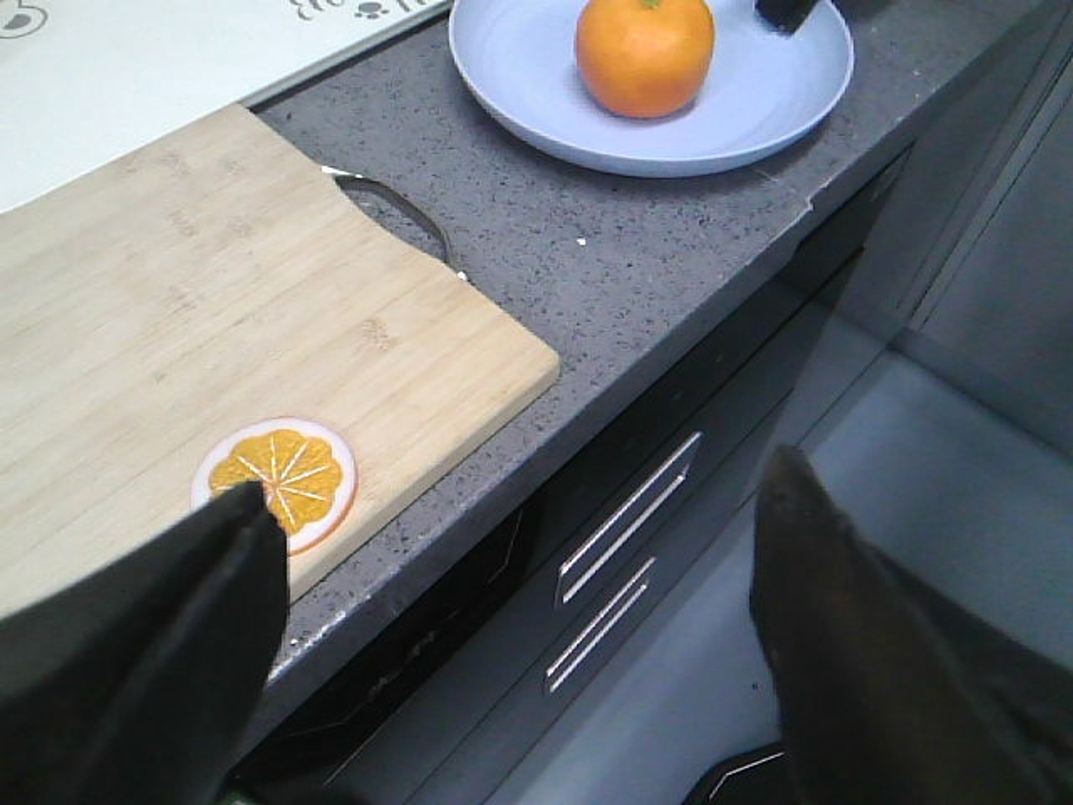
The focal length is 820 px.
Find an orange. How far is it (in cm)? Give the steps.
Pixel: (642, 51)
Edges: (577, 59), (710, 59)
Apparent size = 710 - 577 = 133 px
Actual size ≈ 7.0 cm
Distance = focal length · actual size / apparent size = 820 · 7.0 / 133 = 43.2 cm
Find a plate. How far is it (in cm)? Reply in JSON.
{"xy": [773, 84], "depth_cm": 48.0}
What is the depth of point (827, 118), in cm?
47.1
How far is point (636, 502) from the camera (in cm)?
61.2
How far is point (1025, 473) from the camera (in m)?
1.345
